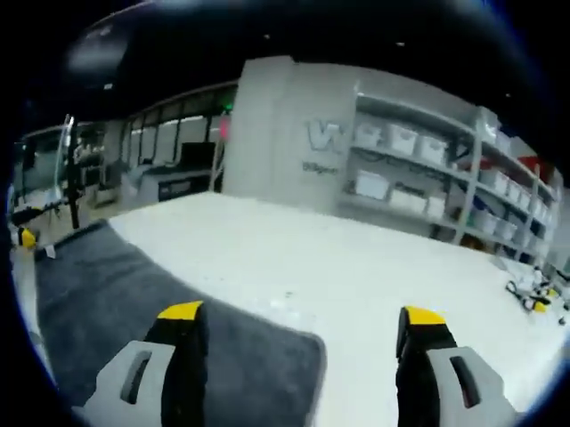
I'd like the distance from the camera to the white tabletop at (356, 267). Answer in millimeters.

about 427 mm

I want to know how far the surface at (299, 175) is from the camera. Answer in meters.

about 2.487 m

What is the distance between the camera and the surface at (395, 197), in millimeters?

about 1905 mm

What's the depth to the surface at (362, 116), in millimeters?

about 2016 mm

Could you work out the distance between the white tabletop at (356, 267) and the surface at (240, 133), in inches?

about 98.8 in

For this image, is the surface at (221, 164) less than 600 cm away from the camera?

yes

